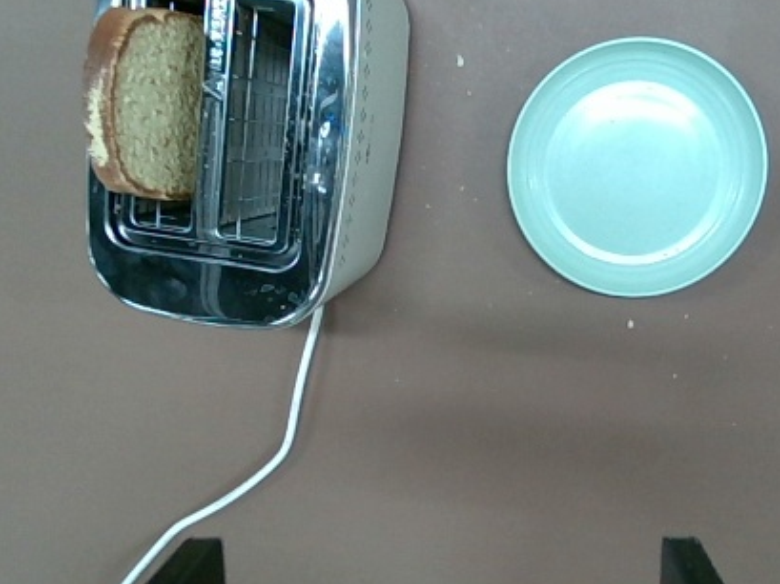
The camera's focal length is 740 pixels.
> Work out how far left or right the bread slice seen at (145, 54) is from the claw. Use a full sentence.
With respect to the gripper tips, the lateral displacement of the bread slice seen at (145, 54) is 17.7 cm to the left.
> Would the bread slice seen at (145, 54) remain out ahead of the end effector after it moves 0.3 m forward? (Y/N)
N
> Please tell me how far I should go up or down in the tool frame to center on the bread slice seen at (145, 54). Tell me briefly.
You'd move 15.9 cm up.
